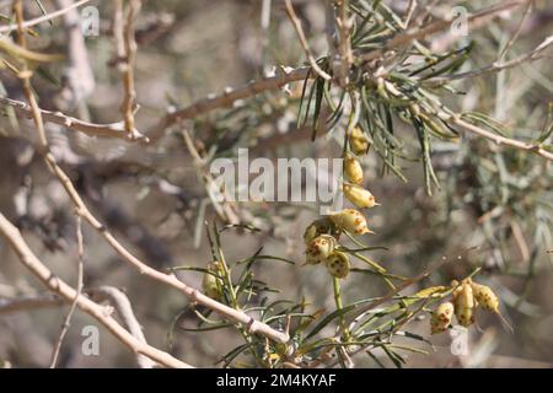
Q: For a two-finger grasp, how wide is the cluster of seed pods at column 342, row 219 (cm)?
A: 1.2cm
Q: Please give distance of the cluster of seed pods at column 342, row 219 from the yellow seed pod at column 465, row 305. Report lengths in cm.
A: 3.3cm
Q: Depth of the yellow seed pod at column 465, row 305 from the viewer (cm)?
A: 27.8cm
